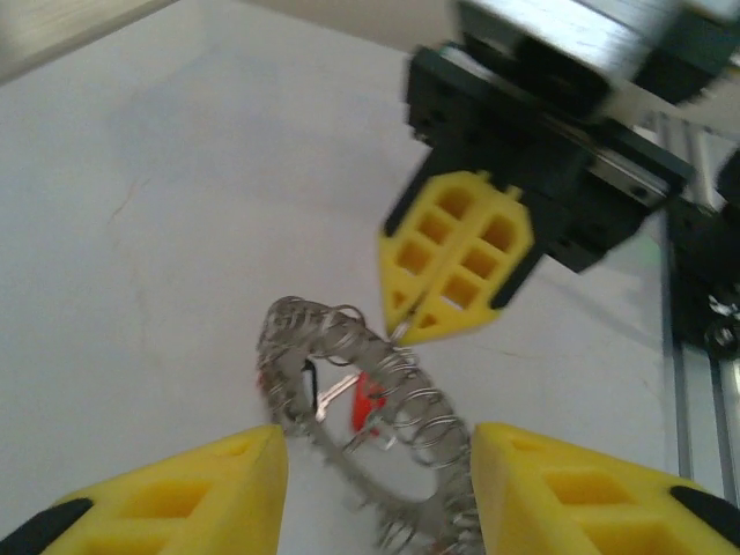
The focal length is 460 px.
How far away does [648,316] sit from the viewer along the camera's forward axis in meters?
0.395

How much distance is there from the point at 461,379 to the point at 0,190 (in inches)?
16.66

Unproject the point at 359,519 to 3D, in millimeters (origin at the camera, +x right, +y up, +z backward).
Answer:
(-7, -143, -266)

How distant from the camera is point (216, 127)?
48.9cm

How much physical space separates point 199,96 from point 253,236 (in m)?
0.233

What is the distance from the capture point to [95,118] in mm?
472

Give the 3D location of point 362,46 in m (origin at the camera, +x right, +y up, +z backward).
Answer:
(-0.012, 0.331, -0.651)

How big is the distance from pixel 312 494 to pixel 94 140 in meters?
0.402

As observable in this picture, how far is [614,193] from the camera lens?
16.3 cm

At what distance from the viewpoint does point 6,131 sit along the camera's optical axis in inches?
17.44

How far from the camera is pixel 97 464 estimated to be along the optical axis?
26.7cm

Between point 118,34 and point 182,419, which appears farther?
point 118,34

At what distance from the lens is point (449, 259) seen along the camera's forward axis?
152 mm

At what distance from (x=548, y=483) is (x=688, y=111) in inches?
29.24

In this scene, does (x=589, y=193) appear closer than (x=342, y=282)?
Yes

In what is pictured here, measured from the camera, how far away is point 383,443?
0.296 m

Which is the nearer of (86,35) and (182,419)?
(182,419)
